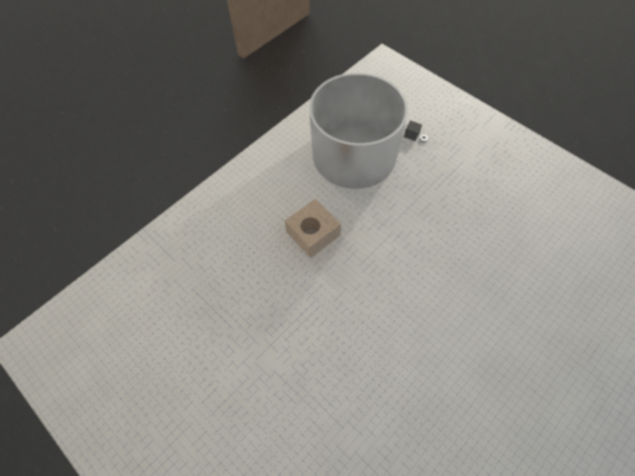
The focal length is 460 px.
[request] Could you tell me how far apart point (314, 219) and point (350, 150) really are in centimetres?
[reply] 12.2 centimeters
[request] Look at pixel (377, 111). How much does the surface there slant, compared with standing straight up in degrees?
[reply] 2°
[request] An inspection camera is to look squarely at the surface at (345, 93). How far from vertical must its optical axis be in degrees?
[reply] 89°
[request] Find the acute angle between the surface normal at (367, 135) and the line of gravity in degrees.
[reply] 0°
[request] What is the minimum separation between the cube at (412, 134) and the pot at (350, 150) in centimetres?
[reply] 2.4 centimeters
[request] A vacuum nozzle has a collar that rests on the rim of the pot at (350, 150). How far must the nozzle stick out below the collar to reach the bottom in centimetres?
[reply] 11.4 centimeters
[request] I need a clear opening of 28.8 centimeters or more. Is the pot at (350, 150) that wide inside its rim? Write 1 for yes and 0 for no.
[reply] 0
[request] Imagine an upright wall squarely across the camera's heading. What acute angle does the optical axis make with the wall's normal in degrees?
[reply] 61°
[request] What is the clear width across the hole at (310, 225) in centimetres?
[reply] 3.1 centimeters
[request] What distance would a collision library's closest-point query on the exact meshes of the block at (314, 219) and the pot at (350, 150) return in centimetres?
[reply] 6.1 centimeters
